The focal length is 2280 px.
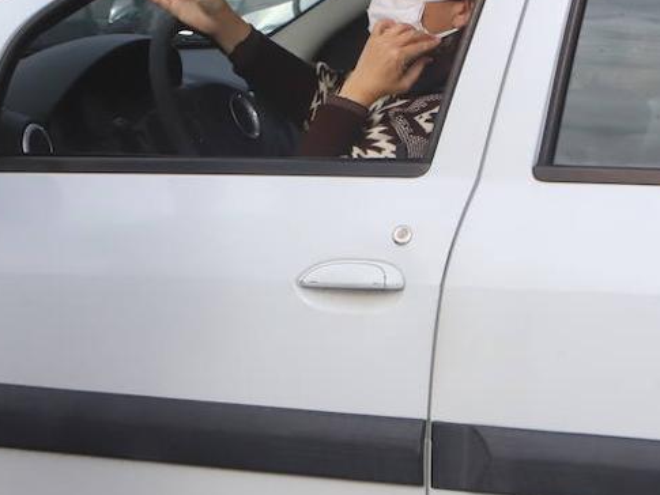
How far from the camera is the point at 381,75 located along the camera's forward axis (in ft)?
12.1

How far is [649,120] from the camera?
3.27 metres

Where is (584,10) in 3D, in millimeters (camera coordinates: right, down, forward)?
(364, -341, 3305)

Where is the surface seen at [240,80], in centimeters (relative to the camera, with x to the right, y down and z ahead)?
(-16, -30, 405)

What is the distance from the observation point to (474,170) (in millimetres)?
3278

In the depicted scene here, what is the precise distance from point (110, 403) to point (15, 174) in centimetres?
40

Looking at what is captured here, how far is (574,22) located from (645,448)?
614 millimetres

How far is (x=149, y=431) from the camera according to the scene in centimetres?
343

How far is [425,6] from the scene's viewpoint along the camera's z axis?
12.0ft

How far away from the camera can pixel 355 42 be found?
13.9 feet

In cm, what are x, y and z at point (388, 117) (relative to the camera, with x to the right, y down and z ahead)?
(9, -20, 361)

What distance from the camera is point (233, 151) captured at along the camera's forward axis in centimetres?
393

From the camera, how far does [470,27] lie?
3.33 metres

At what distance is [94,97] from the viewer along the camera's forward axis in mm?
3825
